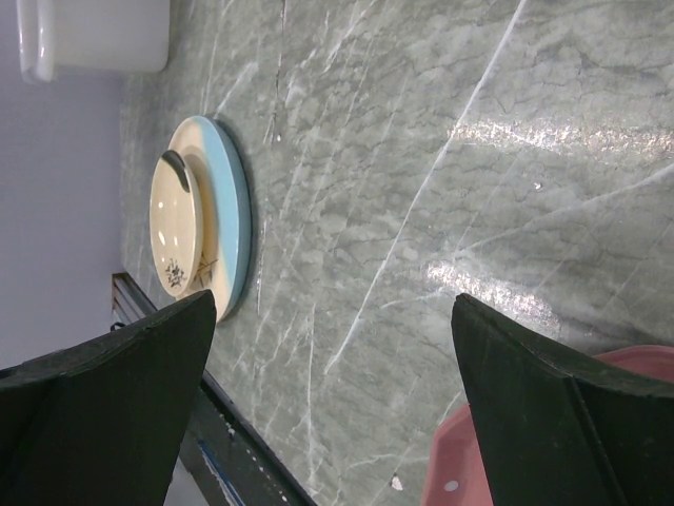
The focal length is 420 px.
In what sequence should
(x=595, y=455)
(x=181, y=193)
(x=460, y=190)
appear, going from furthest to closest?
(x=181, y=193), (x=460, y=190), (x=595, y=455)

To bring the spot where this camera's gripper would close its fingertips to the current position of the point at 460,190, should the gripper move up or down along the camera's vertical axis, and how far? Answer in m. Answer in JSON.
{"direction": "up", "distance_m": 0.047}

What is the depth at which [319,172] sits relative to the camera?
0.276 m

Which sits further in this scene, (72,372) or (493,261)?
(493,261)

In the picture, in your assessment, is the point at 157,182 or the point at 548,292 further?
the point at 157,182

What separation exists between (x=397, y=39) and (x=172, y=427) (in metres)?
0.206

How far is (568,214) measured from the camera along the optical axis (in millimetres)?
158

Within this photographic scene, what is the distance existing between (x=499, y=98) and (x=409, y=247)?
0.273ft

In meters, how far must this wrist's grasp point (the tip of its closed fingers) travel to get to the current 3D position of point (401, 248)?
0.085

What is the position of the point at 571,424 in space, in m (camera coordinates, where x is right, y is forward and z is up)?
(0.038, 0.069, -0.029)

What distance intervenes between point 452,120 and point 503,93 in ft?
0.088

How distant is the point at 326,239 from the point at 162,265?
0.934 ft

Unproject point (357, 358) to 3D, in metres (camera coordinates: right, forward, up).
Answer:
(0.008, 0.257, -0.067)

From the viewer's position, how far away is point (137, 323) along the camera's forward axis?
110 mm

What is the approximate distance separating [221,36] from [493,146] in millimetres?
305

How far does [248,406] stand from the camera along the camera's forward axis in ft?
1.249

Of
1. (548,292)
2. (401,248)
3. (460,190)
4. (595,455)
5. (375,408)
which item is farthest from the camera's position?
(375,408)

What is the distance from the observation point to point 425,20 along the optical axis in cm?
20.3

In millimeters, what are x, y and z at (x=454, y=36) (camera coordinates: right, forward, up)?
(51, 191, 100)

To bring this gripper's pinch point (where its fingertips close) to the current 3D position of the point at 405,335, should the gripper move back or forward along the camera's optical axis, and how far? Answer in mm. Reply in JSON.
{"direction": "forward", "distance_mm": 76}

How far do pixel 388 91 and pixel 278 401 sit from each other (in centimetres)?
24.9

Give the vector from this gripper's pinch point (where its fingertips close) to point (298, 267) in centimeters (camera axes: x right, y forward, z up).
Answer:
(-2.8, 15.3, 0.7)

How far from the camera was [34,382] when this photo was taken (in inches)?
2.70

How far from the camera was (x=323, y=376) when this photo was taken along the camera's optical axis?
285 mm

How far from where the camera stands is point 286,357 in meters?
0.321

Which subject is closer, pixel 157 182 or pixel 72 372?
pixel 72 372

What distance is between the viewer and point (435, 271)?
8.17 inches
